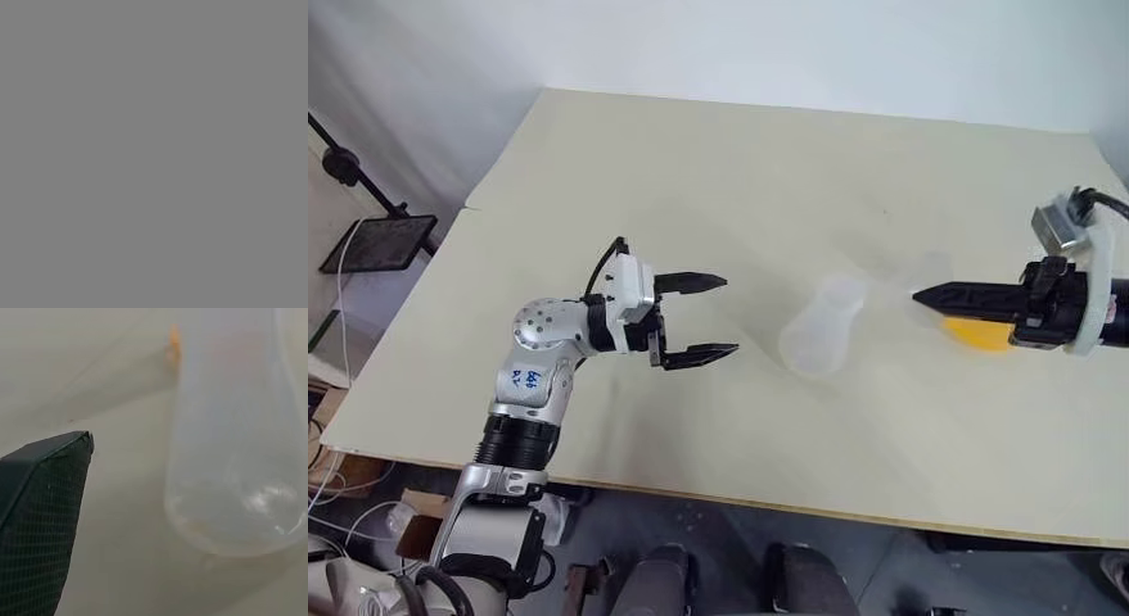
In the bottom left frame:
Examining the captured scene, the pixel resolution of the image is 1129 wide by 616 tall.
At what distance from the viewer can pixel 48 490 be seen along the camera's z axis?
8.1 cm

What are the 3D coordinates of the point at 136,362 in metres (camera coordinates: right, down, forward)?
(-0.018, -0.101, 0.476)

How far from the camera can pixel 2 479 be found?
7.5 cm

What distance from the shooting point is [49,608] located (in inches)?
3.19

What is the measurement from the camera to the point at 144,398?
1.331ft

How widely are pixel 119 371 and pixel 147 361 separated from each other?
0.031 meters

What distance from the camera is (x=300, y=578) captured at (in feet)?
0.712

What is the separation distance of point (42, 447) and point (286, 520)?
178mm

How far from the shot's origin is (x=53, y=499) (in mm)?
82

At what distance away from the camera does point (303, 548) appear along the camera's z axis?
22.8cm

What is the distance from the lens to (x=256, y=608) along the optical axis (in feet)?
0.692

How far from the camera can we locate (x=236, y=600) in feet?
0.711

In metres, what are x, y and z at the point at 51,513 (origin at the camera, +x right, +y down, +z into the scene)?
(-0.017, 0.008, 0.082)

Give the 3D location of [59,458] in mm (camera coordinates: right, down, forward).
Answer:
(-16, -1, 86)
